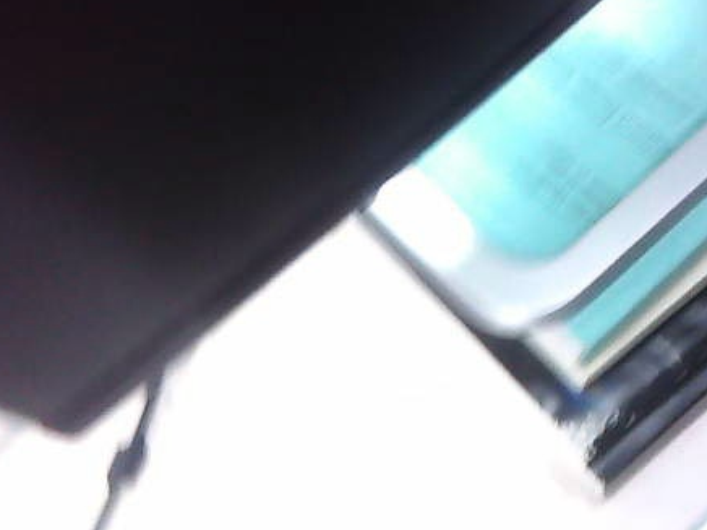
pixel column 527, row 336 z-depth = 12.0 inches
pixel column 211, row 17 z-depth = 5.3 inches
pixel column 383, row 31 z-depth = 6.5 inches
pixel column 383, row 81 z-depth = 7.0 inches
pixel column 93, row 495 z-depth = 14.8 inches
